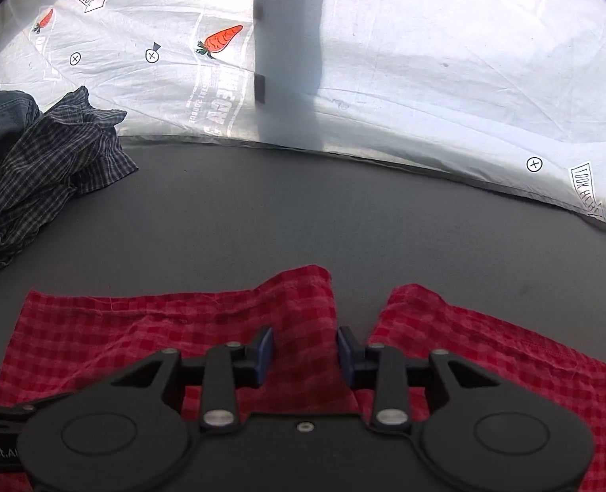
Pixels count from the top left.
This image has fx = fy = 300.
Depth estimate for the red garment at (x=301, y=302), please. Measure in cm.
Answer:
Roughly 15.1 centimeters.
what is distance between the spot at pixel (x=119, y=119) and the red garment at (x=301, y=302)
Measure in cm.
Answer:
Roughly 41.5 centimeters.
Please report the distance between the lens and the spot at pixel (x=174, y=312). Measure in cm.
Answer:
Roughly 18.7 centimeters.
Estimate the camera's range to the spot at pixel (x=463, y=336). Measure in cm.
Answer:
Roughly 16.6 centimeters.
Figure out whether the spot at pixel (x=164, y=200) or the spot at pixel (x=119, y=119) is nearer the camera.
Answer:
The spot at pixel (x=164, y=200).
